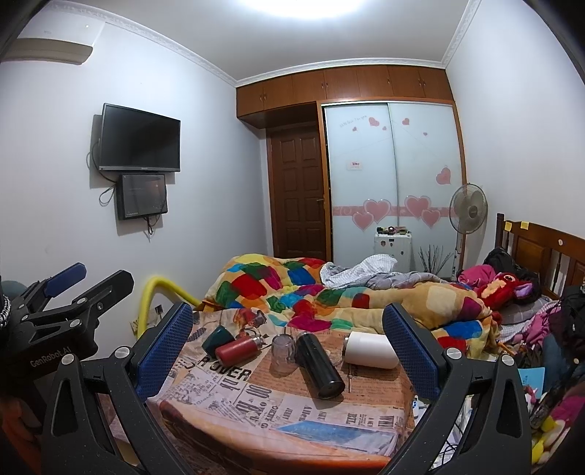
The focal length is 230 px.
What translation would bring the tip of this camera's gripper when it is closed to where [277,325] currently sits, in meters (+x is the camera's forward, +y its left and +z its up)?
(0.743, 0.033, -0.299)

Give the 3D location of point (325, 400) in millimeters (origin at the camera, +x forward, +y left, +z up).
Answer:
(403, -89, -349)

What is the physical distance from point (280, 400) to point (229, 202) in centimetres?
227.3

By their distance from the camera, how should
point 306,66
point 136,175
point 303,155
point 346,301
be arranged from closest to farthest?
1. point 346,301
2. point 136,175
3. point 306,66
4. point 303,155

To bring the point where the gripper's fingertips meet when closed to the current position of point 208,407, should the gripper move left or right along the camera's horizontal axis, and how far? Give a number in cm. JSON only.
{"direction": "left", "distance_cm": 17.6}

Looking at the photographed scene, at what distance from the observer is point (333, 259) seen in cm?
248.0

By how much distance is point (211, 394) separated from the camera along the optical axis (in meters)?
0.433

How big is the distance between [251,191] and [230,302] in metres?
2.165

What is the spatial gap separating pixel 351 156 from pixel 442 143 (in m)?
1.049

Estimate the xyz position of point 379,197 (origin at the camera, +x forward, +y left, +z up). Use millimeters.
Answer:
(2179, -983, 457)

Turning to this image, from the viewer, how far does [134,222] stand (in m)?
1.297

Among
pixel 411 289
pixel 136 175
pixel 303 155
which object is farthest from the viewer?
pixel 303 155

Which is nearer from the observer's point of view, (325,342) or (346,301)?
(325,342)

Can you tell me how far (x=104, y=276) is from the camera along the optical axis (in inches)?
41.72

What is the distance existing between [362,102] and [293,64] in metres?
0.918

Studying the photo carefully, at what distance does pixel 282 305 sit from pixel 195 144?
1.666 meters

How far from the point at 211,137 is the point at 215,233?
39.45 inches

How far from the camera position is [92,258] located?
0.985 meters

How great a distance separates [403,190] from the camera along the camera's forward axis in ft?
6.774

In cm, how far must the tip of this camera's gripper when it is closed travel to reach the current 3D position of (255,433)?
40.2

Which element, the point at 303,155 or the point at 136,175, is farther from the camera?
the point at 303,155

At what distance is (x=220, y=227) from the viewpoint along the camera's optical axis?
90.92 inches

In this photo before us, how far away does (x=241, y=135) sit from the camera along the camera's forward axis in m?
2.646

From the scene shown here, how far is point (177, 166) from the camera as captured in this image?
1586 millimetres

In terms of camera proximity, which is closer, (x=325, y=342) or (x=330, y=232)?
(x=325, y=342)

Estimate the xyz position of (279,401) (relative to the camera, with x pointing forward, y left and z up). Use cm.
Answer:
(41.4, 1.2, -35.7)

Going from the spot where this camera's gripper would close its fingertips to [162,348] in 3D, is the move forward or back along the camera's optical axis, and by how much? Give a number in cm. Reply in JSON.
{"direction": "back", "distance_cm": 4.9}
